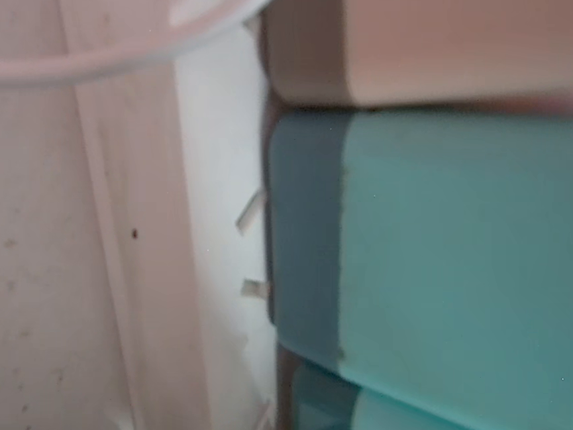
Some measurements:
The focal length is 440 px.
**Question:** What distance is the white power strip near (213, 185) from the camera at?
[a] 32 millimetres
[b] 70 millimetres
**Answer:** b

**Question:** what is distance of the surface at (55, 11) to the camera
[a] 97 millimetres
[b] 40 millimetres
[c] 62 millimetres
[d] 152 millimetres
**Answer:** c

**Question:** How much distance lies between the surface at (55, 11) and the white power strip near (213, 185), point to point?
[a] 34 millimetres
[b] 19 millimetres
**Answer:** a

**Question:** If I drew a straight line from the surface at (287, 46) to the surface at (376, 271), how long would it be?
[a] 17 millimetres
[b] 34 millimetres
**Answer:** b

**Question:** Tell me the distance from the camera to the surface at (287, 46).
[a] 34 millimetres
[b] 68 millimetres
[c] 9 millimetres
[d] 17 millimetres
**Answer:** b

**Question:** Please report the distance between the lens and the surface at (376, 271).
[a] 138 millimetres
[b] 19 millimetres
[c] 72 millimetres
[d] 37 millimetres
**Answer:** c

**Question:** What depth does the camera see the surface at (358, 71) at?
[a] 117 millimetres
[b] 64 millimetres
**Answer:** b

